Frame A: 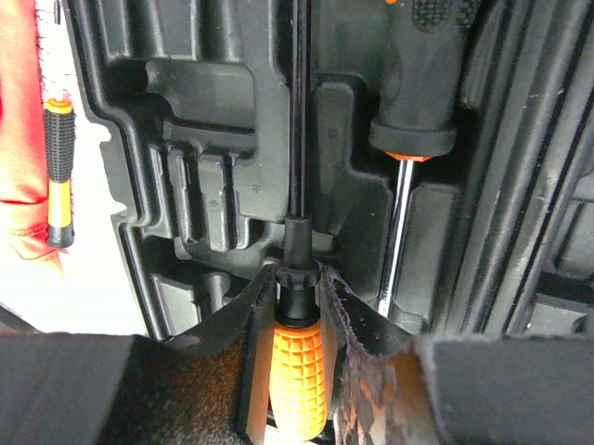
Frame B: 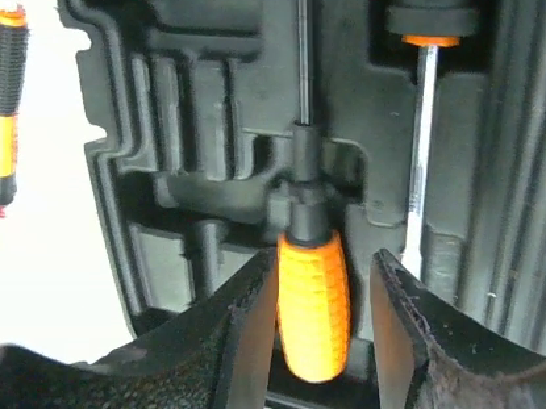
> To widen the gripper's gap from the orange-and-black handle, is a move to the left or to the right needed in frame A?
Right.
